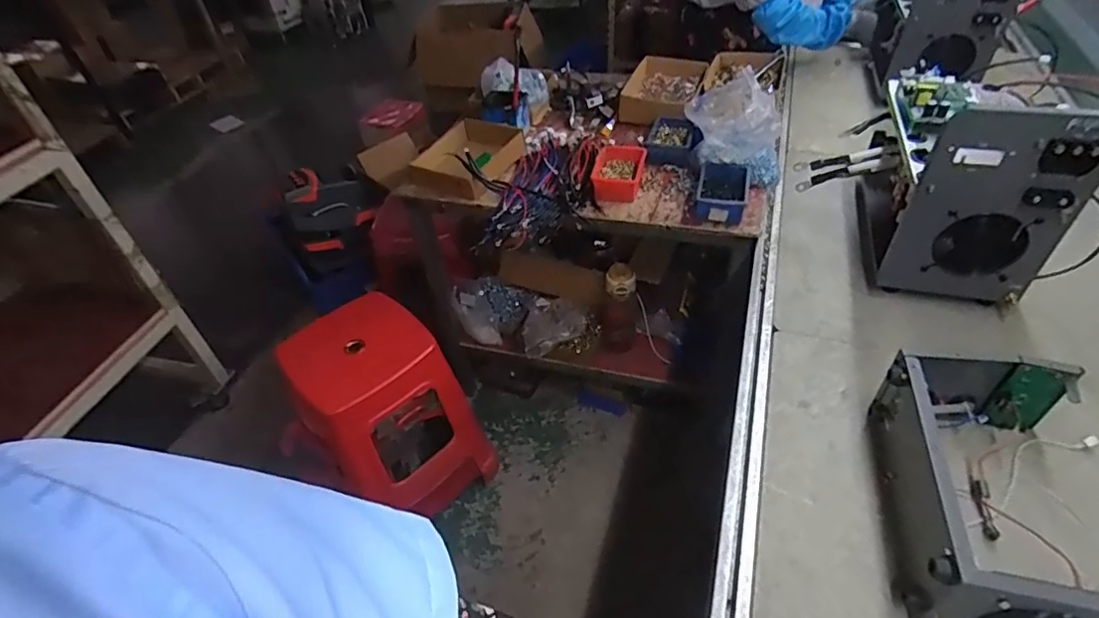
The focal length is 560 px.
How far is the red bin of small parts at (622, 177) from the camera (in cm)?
117.7
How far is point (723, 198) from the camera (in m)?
1.074
